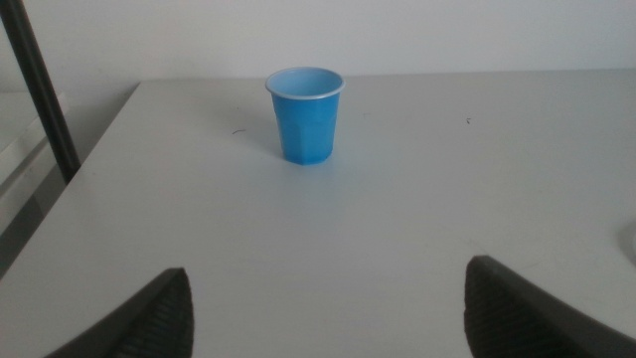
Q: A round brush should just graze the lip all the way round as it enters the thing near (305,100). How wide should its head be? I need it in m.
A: 0.062 m
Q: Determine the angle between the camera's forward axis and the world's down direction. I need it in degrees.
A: 56°
